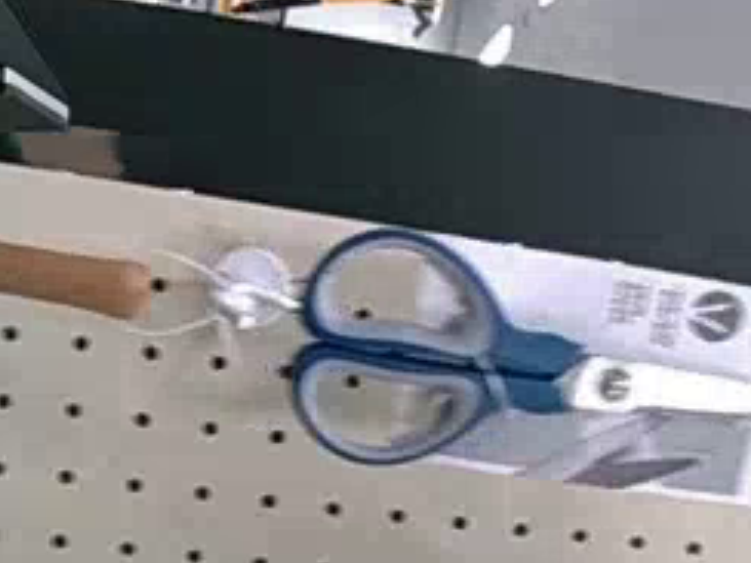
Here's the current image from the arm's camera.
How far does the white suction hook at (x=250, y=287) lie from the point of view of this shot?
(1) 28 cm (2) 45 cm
1
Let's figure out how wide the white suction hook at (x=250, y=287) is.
3 cm
